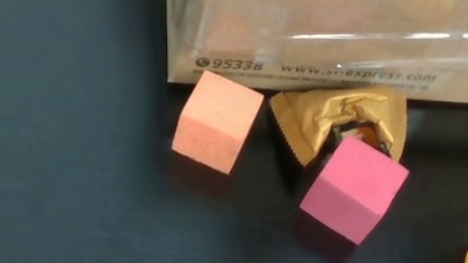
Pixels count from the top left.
1. Is the pink cube seen at (x=353, y=191)'s width under 2.4 inches?
yep
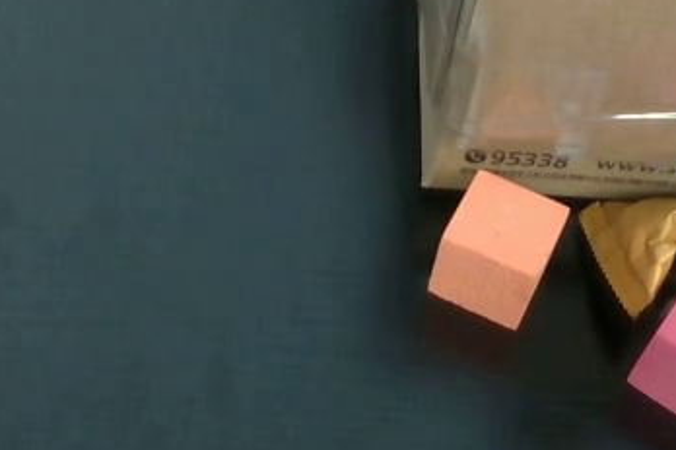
2. Is the orange cube seen at (x=504, y=229)'s width under 0.7 inches?
nope
